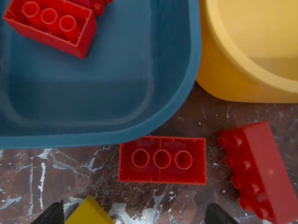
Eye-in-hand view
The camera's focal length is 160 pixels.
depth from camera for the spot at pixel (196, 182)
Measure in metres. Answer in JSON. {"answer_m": 0.118}
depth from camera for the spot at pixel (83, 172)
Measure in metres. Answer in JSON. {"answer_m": 0.130}
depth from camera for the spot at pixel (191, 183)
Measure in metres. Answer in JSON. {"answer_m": 0.117}
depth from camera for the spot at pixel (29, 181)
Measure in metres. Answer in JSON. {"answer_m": 0.122}
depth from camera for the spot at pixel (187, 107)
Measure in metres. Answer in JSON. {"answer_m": 0.152}
